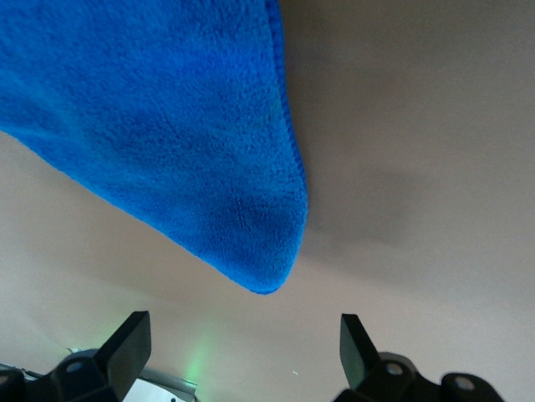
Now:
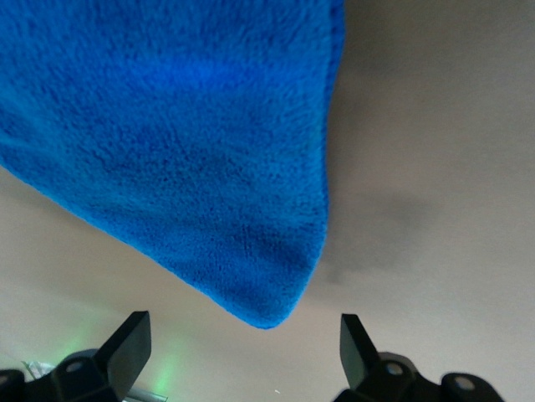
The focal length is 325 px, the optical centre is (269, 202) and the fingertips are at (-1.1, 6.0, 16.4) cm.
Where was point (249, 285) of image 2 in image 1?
[246, 253]
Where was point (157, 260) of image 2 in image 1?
[168, 235]
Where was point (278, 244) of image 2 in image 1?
[268, 213]
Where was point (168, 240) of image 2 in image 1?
[174, 215]
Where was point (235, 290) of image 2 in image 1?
[235, 258]
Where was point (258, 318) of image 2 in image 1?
[256, 283]
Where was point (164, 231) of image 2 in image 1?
[170, 206]
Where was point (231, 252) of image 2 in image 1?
[229, 223]
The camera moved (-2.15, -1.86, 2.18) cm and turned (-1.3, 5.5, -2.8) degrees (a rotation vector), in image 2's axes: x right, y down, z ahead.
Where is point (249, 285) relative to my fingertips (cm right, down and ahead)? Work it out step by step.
Same point in image 1: (246, 253)
Lens distortion: small
Corrected for the turn = (246, 253) rotated by (1.3, -5.5, 2.8) degrees = (212, 244)
Parallax in y = 244 − 285 = -41 px
Pixels from centre = 244 − 202 = 42 px
Depth = (focal length × move down − pixels from centre × move ahead) / parallax = (325 × (-1.86) − 42 × 2.18) / (-41) = (-604.5 − 91.56) / (-41) = -696.06 / (-41) = 17.0 cm
Right of the camera = (x − centre x) × depth / focal length = (249 − 269) × 17.0 / 325 = -1.0 cm
Down from the camera = (y − centre y) × depth / focal length = (285 − 202) × 17.0 / 325 = 4.3 cm
From the fingertips = (right, down, depth) − fingertips = (-1.0, 4.3, 17.0) − (-1.1, 6.0, 16.4) = (0.1, -1.7, 0.6) cm
Is that point where the fingertips would close? maybe
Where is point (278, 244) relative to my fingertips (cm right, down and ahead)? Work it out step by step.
Same point in image 1: (268, 213)
Lens distortion: small
Corrected for the turn = (268, 213) rotated by (1.3, -5.5, 2.8) degrees = (236, 205)
Parallax in x = 236 − 278 = -42 px
Pixels from centre = 236 − 269 = -33 px
Depth = (focal length × move right − pixels from centre × move ahead) / parallax = (325 × (-2.15) − (-33) × 2.18) / (-42) = (-698.75 − (-71.94)) / (-42) = -626.81 / (-42) = 14.9 cm
Right of the camera = (x − centre x) × depth / focal length = (278 − 269) × 14.9 / 325 = 0.4 cm
Down from the camera = (y − centre y) × depth / focal length = (244 − 202) × 14.9 / 325 = 1.9 cm
From the fingertips = (right, down, depth) − fingertips = (0.4, 1.9, 14.9) − (-1.1, 6.0, 16.4) = (1.5, -4.1, -1.5) cm
Is that point where the fingertips would close? no
